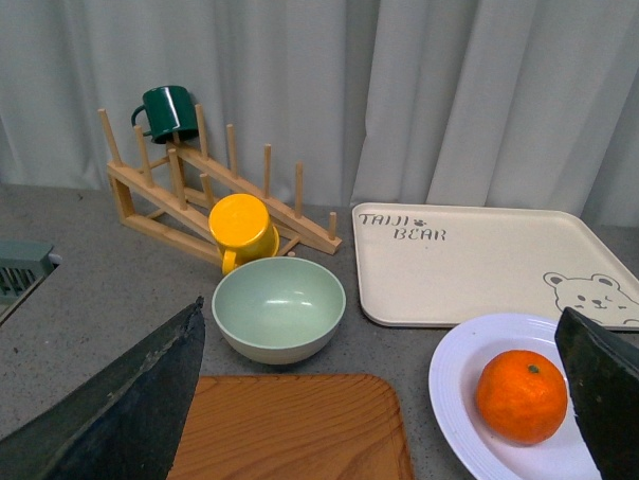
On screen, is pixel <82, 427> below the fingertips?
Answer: Yes.
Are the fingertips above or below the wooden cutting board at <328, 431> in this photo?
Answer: In the photo, the fingertips are above the wooden cutting board at <328, 431>.
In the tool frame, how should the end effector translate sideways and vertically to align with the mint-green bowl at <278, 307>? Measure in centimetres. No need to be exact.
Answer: You'd move 8 centimetres left and 24 centimetres down.
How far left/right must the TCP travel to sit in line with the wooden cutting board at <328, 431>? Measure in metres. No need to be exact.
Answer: Looks like 0.02 metres left.
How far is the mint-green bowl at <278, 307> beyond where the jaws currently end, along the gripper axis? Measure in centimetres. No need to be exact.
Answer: The mint-green bowl at <278, 307>: 31 centimetres.
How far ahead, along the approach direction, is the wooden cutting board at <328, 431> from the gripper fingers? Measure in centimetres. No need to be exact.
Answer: 16 centimetres ahead.
